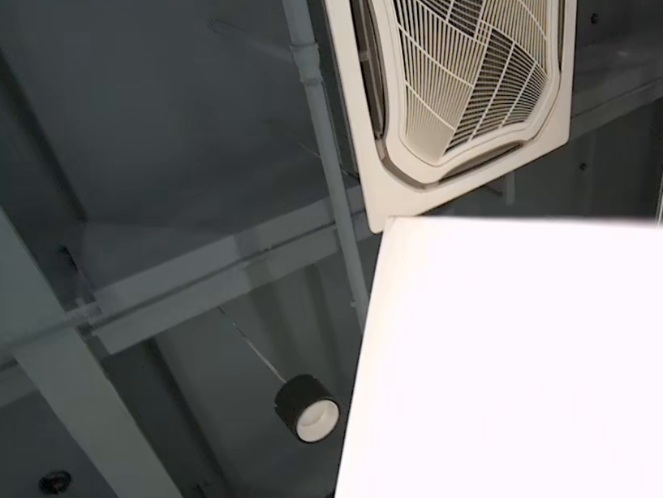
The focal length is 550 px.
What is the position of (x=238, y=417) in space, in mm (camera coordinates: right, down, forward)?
(-419, 770, 2799)

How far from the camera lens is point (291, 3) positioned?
1.54m

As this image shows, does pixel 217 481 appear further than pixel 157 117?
Yes

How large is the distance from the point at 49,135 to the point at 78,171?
123 millimetres

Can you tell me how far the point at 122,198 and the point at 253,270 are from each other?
0.54m

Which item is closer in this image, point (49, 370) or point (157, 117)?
point (49, 370)

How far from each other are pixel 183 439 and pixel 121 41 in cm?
152.4

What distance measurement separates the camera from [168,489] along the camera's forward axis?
208.7 centimetres

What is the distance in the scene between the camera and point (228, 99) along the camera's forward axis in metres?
2.31

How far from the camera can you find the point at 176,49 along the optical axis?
86.25 inches

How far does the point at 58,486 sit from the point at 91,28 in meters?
1.63

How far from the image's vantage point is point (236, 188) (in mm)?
2251

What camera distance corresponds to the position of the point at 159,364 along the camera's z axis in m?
2.51

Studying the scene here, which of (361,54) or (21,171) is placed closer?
(361,54)

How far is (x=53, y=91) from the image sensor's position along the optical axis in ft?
6.85

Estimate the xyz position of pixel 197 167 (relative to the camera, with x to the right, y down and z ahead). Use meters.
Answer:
(-0.456, -0.261, 2.342)

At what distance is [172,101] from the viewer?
87.96 inches

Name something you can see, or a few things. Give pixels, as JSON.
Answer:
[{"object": "blurred book", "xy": [543, 456]}]
